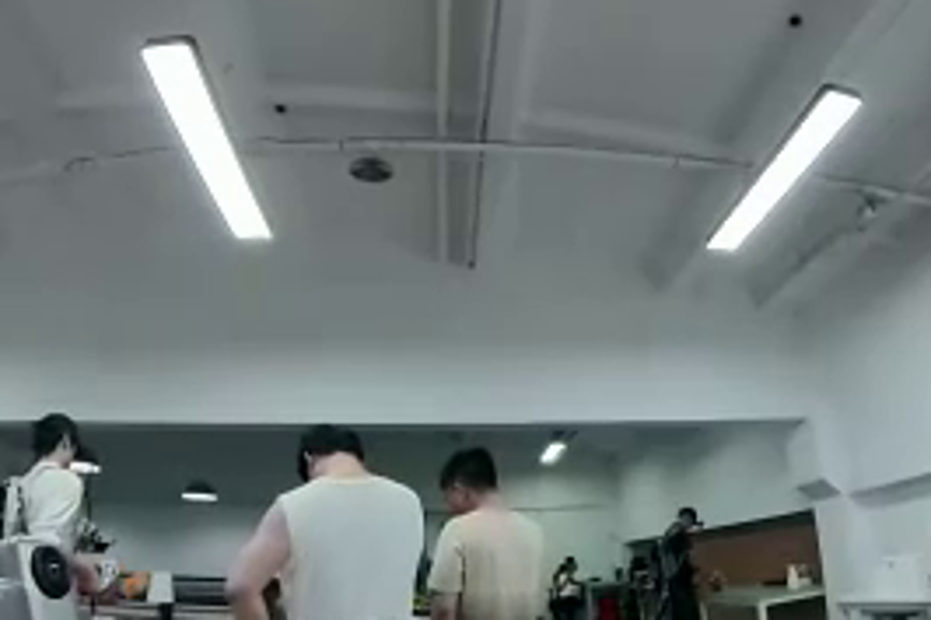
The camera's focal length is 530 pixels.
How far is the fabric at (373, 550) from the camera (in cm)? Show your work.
True size ≈ 34.2 cm
Edge pixels: (291, 554), (420, 548)
Size in pixels = sqrt((420 - 291)^2 + (554 - 548)^2) = 129 px
Depth = focal length * true size / size in pixels = 530 * 34.2 / 129 = 140.5 cm
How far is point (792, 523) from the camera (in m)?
4.114
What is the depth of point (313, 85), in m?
2.340
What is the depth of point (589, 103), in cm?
251.6
